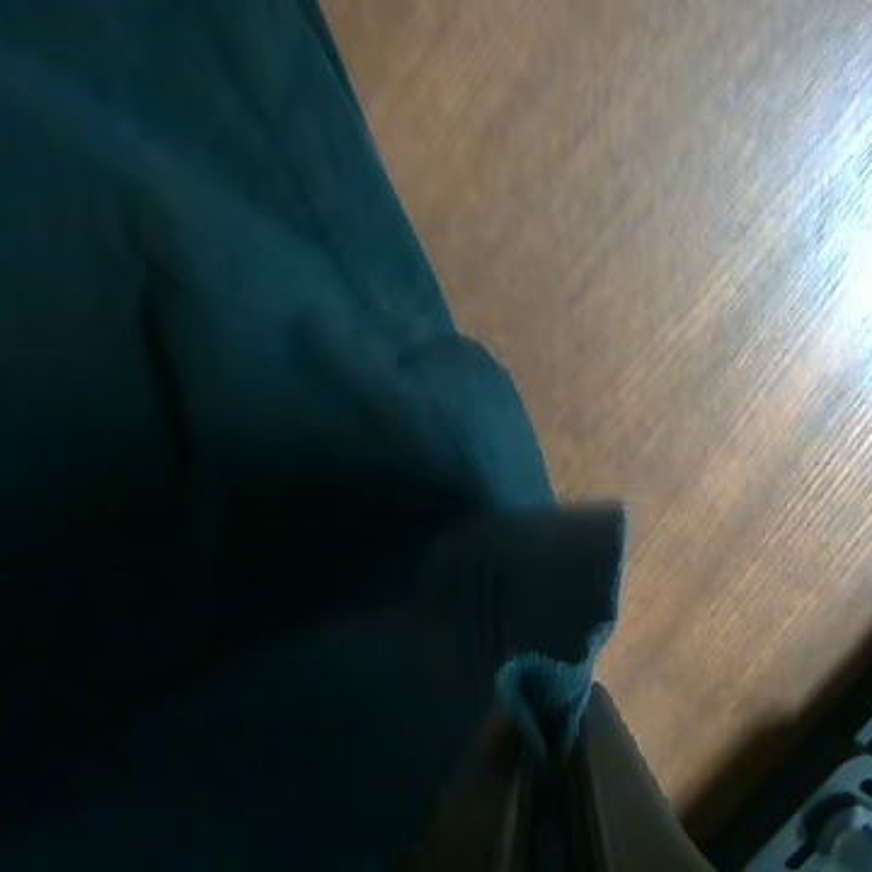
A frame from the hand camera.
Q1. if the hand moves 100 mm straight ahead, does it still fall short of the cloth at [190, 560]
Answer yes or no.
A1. yes

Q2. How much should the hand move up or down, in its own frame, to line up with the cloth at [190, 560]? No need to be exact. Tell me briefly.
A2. Move 8 cm down.

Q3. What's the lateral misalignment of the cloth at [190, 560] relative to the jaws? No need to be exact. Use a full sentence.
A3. The sideways correction needed to align the end effector with the cloth at [190, 560] is 12 cm left.

